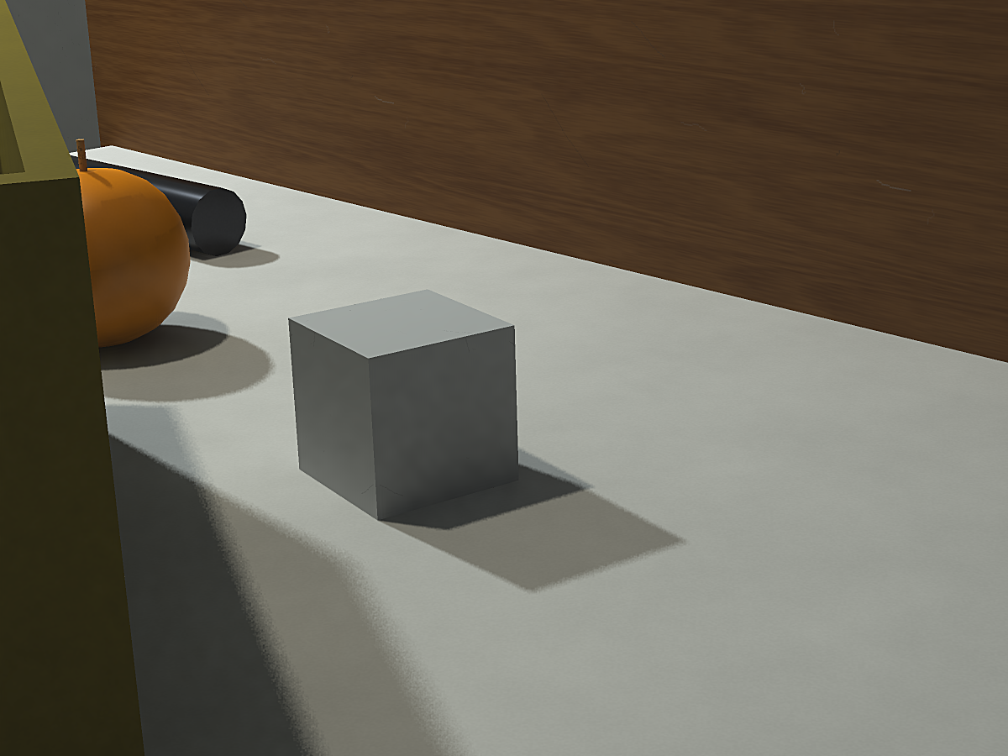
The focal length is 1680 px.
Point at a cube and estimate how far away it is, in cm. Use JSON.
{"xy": [405, 401], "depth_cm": 40.9}
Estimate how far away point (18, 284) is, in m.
0.230
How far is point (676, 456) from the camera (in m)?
0.447
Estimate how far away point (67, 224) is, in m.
0.230
